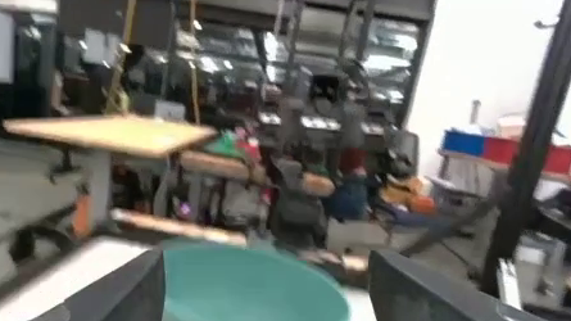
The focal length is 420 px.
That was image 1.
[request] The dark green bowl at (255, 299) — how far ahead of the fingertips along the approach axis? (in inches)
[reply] Something like 7.5 inches.
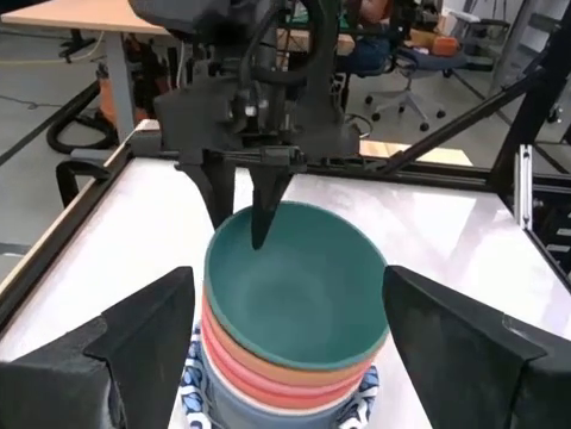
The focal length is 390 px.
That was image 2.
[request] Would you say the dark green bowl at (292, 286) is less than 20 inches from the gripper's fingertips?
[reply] yep
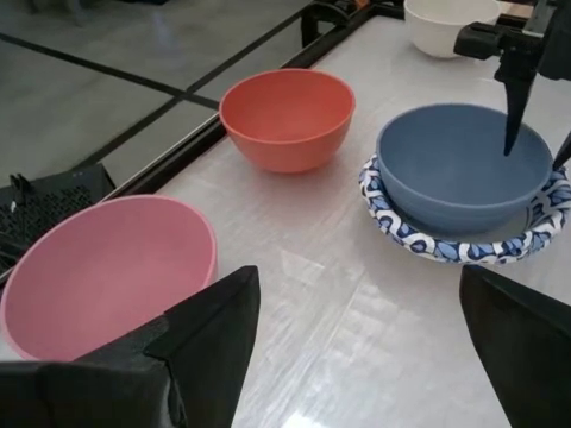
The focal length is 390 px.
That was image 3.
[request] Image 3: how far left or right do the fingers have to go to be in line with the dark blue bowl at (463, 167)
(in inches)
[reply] Around 5.5 inches right.
